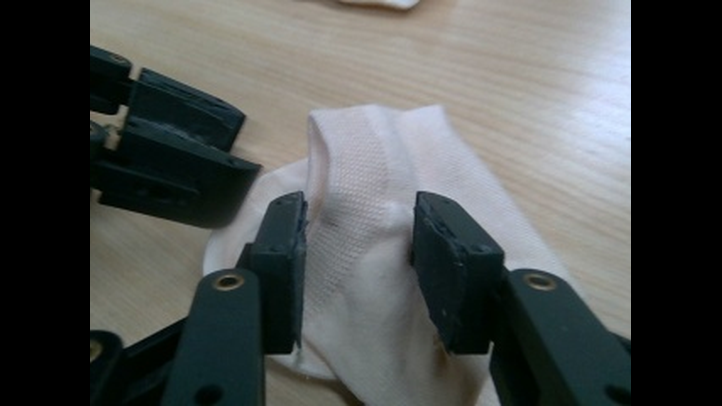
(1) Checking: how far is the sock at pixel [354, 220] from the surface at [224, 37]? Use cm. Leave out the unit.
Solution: 16.2
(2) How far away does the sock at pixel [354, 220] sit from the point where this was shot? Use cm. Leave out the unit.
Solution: 9.2
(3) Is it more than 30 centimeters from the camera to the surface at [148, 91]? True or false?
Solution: False.
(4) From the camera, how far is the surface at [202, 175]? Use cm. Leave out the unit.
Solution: 9.9
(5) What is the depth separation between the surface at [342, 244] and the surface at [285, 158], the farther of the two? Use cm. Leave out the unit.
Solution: 5.6
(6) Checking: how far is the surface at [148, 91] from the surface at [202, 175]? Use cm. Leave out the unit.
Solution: 4.6
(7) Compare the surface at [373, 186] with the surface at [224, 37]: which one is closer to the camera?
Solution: surface at [373, 186]
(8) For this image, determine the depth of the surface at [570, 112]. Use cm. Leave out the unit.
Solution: 15.9
